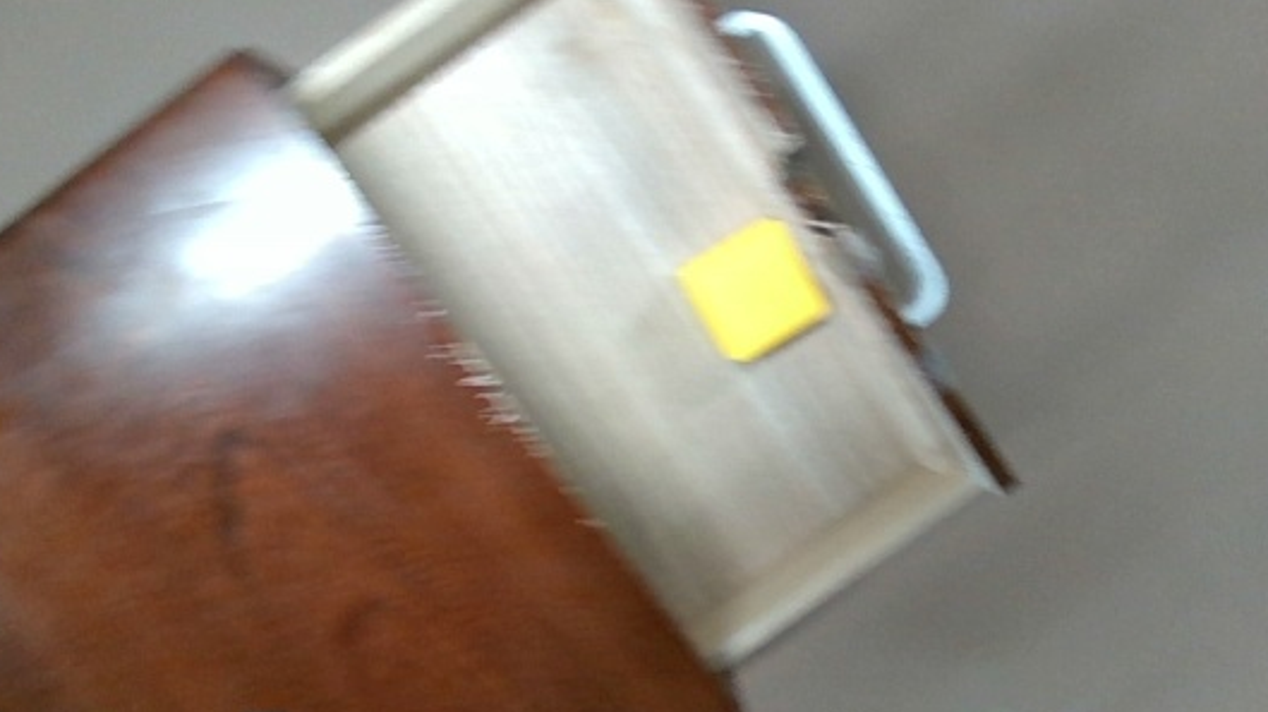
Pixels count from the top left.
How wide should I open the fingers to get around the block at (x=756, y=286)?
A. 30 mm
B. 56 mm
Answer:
B. 56 mm
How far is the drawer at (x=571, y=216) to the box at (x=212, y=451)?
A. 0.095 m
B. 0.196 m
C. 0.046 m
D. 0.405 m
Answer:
B. 0.196 m
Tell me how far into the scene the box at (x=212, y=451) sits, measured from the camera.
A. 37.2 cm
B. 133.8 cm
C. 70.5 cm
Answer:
A. 37.2 cm
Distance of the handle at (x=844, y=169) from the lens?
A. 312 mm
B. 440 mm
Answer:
B. 440 mm
